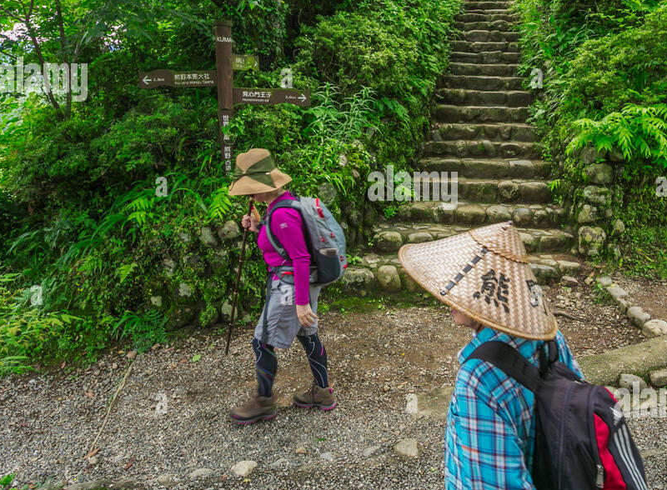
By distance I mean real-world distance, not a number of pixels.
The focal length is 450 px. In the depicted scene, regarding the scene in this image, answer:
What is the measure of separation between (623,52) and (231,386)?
233 inches

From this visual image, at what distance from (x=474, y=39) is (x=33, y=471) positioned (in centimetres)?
938

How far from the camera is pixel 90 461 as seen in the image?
141 inches

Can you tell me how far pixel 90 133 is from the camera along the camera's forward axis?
5.68m

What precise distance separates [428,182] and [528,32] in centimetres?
425

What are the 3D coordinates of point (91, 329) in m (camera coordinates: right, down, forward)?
(-2.30, 0.82, 4.95)

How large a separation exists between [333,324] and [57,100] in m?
4.49

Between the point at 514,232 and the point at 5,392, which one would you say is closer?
the point at 514,232

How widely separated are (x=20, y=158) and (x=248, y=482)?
4.79 m

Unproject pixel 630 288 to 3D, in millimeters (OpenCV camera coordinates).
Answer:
(3283, 490, 4483)

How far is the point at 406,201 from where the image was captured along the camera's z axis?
6042mm

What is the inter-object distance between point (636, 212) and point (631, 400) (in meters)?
2.75

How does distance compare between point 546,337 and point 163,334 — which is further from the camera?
point 163,334

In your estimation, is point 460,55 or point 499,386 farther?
point 460,55

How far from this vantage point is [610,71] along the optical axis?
523cm

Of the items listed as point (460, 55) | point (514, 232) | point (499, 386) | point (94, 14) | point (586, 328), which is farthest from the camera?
point (460, 55)

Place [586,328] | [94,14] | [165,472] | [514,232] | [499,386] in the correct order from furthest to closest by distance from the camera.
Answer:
[94,14]
[586,328]
[165,472]
[514,232]
[499,386]

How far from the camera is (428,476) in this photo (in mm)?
2894

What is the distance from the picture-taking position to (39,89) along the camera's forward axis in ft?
19.5

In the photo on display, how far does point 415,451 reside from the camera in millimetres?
3124

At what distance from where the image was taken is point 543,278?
15.7 ft

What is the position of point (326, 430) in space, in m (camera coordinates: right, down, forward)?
(-0.02, 1.38, 3.48)

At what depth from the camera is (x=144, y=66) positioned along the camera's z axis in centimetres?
592
